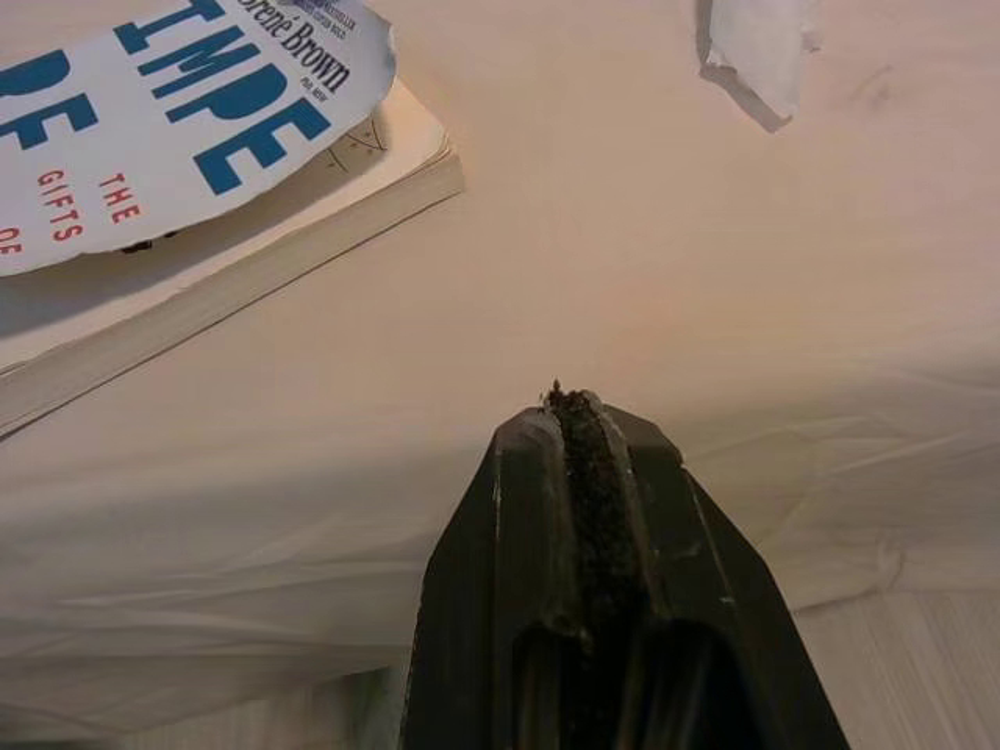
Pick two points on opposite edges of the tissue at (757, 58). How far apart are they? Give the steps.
True size ≈ 2.9 cm
Edges: (708, 58), (800, 58)
Size in the image = 800 - 708 = 92 px
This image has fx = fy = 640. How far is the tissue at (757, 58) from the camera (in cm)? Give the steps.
Distance from the camera = focal length · true size / size in the image = 640 · 2.9 / 92 = 20.2 cm
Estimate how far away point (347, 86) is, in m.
0.172
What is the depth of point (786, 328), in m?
0.163
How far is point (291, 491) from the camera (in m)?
0.167
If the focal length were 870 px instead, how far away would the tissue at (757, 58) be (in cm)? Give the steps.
Distance from the camera = focal length · true size / size in the image = 870 · 2.9 / 92 = 27.4 cm
